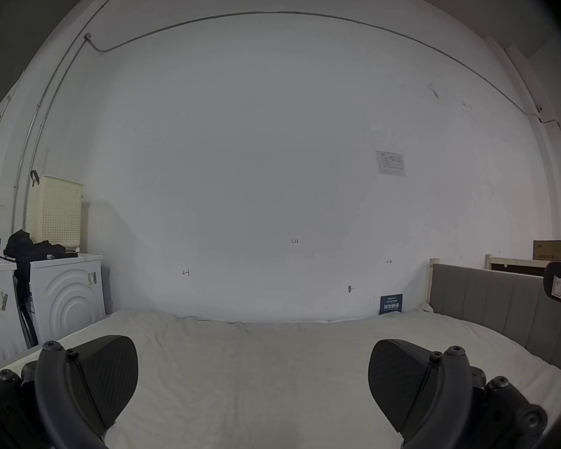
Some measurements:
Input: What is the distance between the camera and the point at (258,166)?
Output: Looks like 1200 mm.
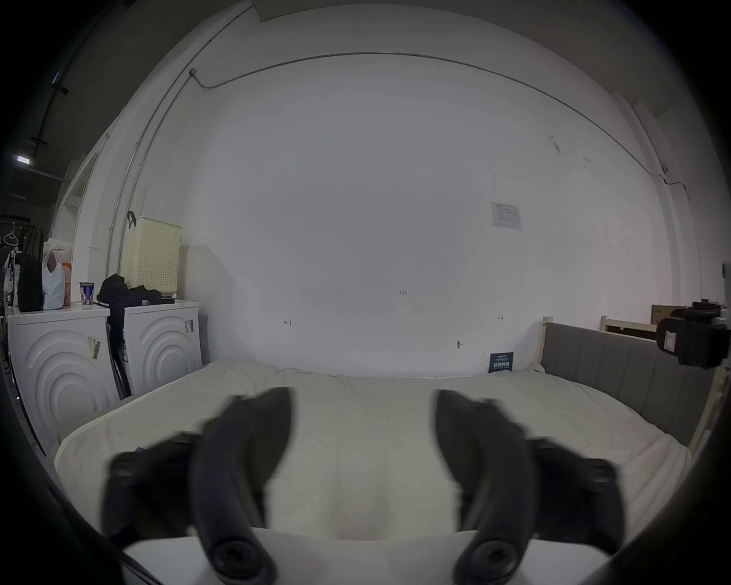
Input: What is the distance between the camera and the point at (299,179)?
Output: Looks like 1182 mm.
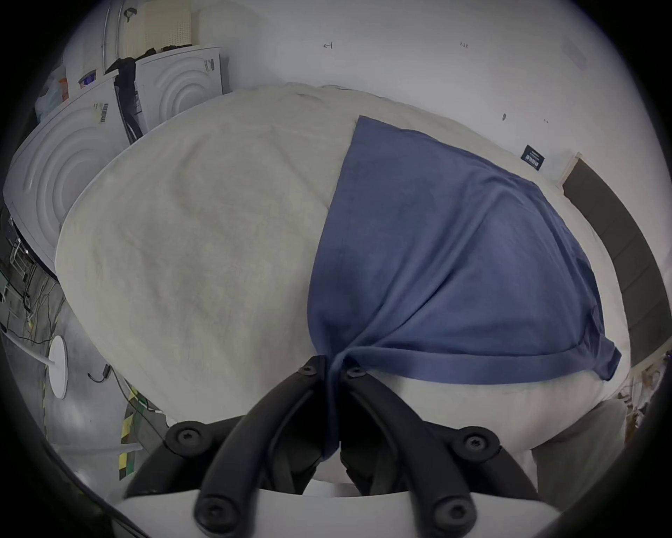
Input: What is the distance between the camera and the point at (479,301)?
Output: Looks like 170 mm.
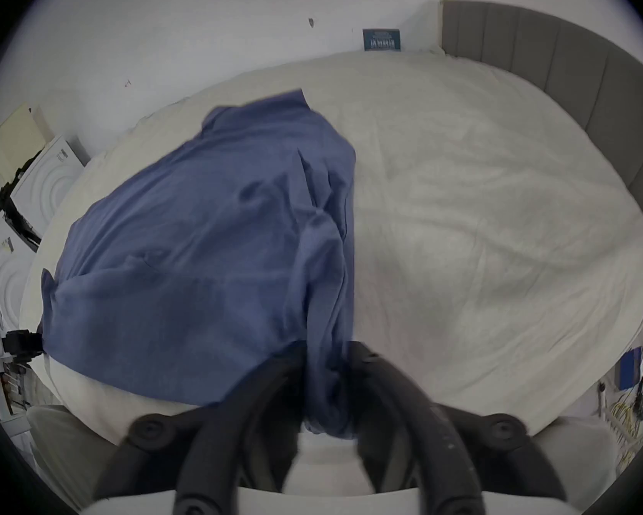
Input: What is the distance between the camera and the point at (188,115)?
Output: Looks like 459 mm.
